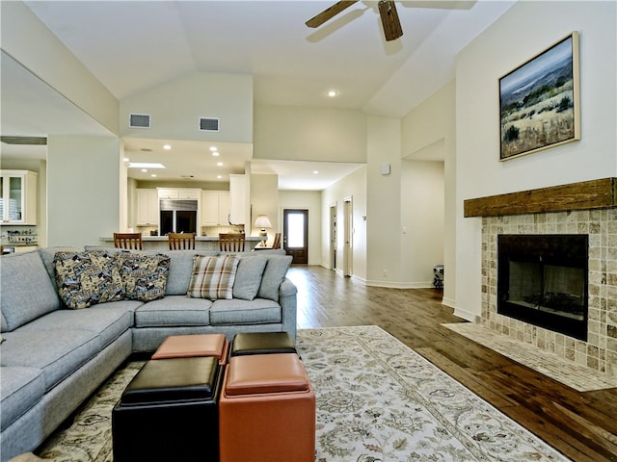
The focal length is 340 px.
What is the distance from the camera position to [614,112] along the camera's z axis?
249 centimetres

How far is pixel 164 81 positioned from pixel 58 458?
507cm

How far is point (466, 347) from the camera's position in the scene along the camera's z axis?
3.17 meters

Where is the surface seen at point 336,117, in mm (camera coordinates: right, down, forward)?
(590, -2350, 6980)

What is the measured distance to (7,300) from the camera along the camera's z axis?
2092 millimetres

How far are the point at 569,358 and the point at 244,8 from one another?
4727mm

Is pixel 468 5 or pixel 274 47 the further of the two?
pixel 274 47

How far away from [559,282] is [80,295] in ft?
13.5

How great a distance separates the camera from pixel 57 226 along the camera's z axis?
5098mm

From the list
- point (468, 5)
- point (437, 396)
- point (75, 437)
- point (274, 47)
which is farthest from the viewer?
point (274, 47)

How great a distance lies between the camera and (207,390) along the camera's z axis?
4.90 ft

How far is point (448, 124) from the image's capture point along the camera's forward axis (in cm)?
514

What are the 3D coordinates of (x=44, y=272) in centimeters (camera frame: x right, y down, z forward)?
(-201, 32, 256)

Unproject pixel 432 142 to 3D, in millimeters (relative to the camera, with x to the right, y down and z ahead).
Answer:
(2058, -1465, 5590)

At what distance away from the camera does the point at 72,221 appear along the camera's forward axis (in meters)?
5.14

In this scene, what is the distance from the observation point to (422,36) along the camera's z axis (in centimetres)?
434

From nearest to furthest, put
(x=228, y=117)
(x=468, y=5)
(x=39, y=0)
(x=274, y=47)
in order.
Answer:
1. (x=39, y=0)
2. (x=468, y=5)
3. (x=274, y=47)
4. (x=228, y=117)

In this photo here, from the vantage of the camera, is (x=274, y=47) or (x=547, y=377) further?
(x=274, y=47)

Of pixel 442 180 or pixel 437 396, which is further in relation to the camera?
pixel 442 180

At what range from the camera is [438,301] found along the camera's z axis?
5305mm

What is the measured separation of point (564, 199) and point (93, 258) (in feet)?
12.9

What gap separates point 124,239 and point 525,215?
487 cm

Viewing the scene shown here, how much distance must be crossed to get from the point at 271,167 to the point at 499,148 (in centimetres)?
491
